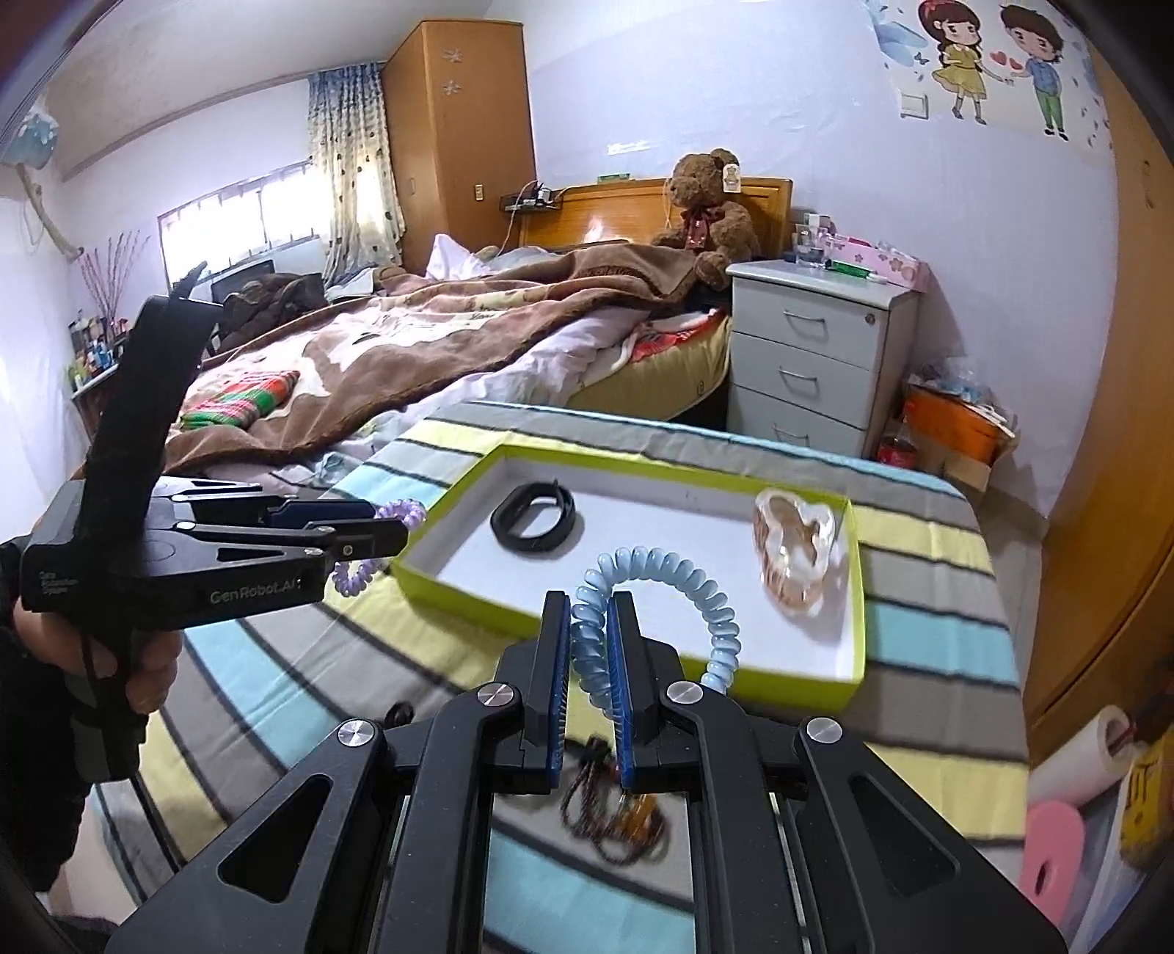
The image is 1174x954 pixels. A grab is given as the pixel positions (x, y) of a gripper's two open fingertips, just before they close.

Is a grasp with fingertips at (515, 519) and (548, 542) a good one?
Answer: No

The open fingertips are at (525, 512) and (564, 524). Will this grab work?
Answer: No

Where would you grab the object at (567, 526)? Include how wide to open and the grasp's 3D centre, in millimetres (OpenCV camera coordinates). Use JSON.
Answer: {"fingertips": [[479, 534], [591, 514]], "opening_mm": 82, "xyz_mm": [-35, 23, 325]}

